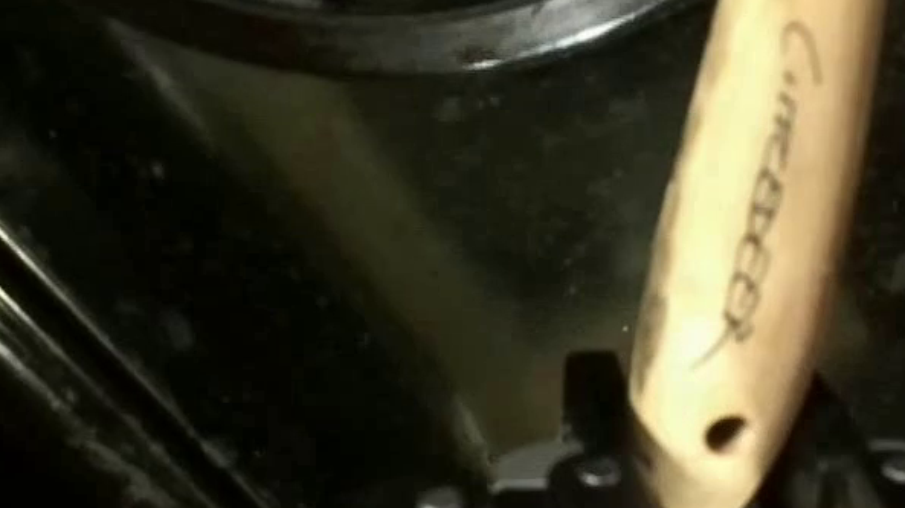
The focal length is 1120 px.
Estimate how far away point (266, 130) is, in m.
0.243
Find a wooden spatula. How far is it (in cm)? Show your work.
Position in the image: (776, 154)
Edges: (683, 132), (859, 171)
Size in the image = sqrt((859 - 683)^2 + (171 - 132)^2) = 180 px
Actual size: about 2.2 cm
Distance = focal length * actual size / size in the image = 1120 * 2.2 / 180 = 13.7 cm
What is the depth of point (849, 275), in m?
0.263
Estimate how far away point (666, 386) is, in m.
0.143
